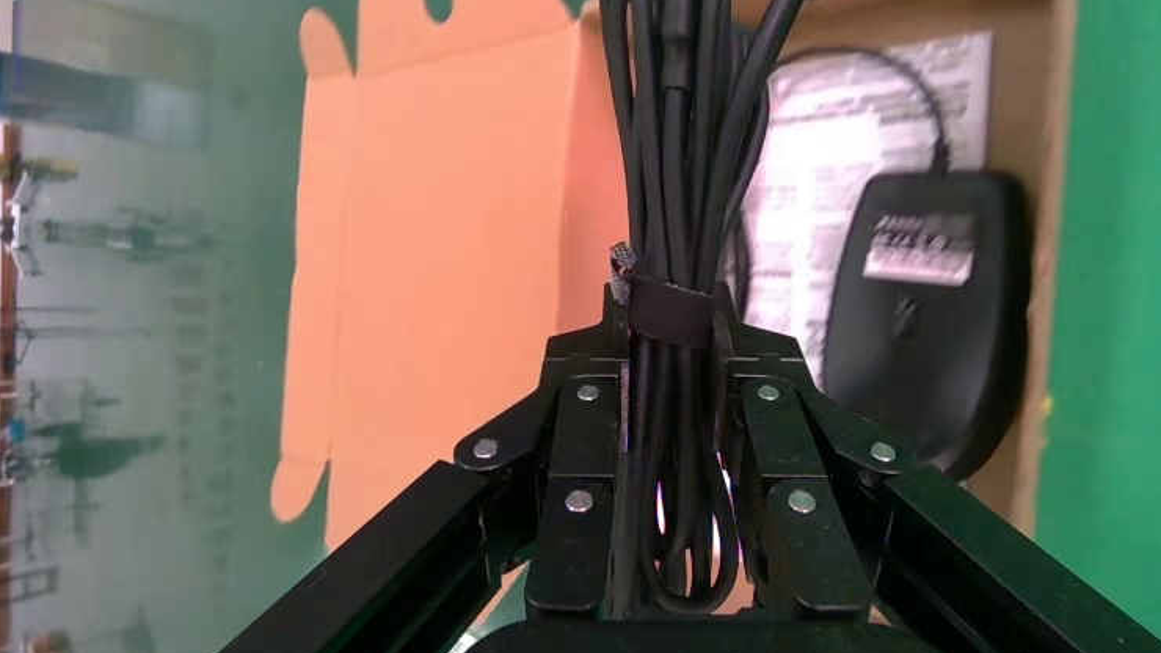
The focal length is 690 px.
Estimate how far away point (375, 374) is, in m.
0.443
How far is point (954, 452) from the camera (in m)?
0.217
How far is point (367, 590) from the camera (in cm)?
8.1
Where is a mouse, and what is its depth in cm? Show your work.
Location: (928, 316)
Endpoints: (831, 311), (1026, 329)
Size in the image = sqrt((1026 - 831)^2 + (329 - 311)^2) = 196 px
True size ≈ 6.2 cm
Depth = focal length * true size / size in the image = 690 * 6.2 / 196 = 21.8 cm
